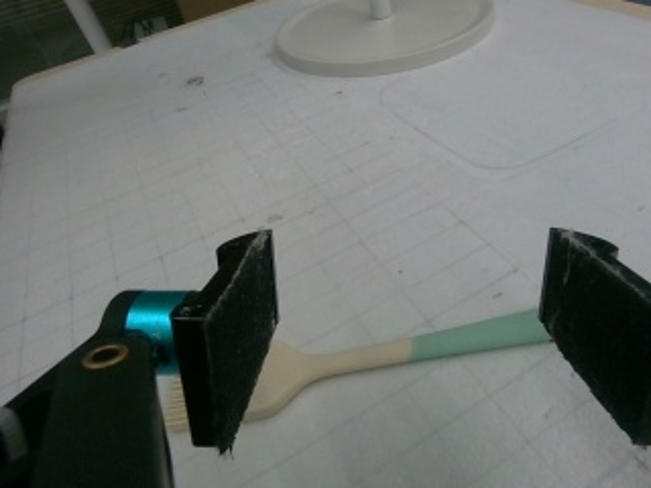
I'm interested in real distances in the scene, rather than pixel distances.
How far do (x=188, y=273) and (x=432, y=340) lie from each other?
131 mm

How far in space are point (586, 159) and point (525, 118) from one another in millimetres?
54

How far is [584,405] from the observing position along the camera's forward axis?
0.468 ft

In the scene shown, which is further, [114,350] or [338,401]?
[338,401]

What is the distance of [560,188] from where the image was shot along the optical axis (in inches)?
8.60

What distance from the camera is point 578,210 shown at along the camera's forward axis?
205 millimetres

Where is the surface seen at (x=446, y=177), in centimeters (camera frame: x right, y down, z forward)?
(6.9, -3.7, 24.4)

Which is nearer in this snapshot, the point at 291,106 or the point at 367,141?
the point at 367,141

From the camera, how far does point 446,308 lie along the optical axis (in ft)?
0.60

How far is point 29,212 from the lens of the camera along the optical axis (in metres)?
0.31

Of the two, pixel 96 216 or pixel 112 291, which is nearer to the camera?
pixel 112 291

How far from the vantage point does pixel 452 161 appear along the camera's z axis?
25.3 cm

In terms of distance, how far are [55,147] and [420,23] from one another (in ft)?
1.07

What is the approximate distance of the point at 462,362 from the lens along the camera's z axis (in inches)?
6.46

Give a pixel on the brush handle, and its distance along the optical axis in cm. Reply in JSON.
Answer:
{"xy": [462, 336], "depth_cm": 16.7}

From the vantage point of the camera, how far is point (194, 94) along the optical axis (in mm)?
401

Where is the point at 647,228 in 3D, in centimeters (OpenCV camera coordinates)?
(14.7, -0.7, 18.8)

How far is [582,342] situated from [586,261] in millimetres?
16
